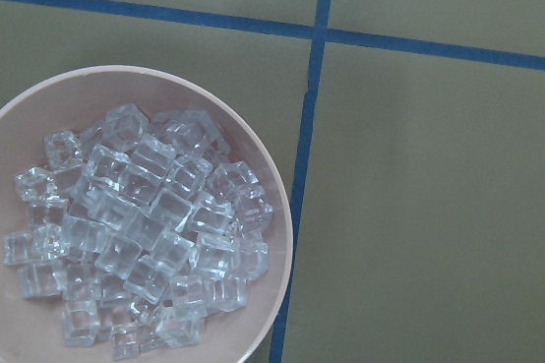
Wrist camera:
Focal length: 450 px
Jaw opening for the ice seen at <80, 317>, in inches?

1 inch

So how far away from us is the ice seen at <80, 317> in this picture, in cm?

31 centimetres

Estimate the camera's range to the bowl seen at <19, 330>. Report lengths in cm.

29 centimetres

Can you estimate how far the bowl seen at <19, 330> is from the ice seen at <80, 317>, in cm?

4 centimetres

